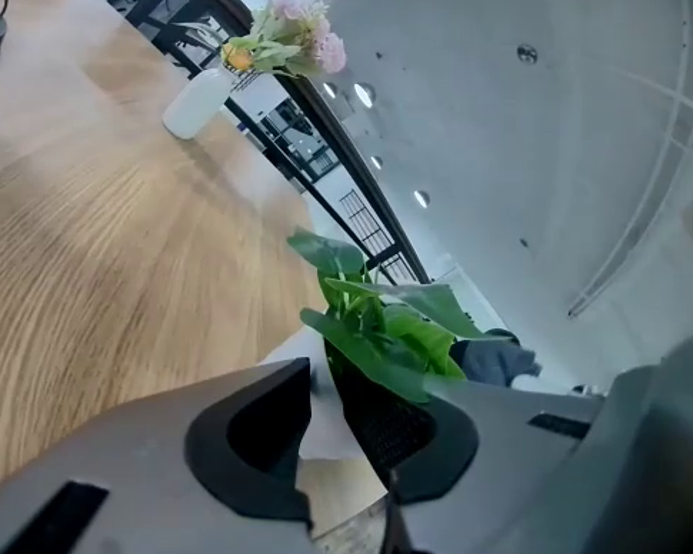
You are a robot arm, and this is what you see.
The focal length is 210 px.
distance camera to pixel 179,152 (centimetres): 21.2
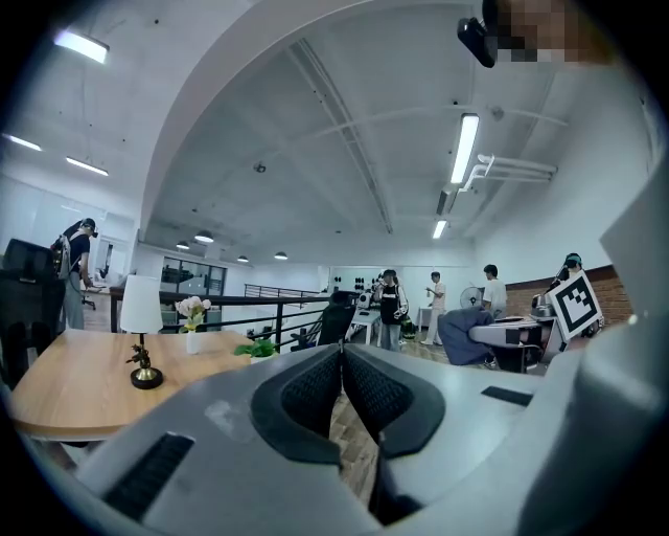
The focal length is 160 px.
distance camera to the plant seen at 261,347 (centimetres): 61.8
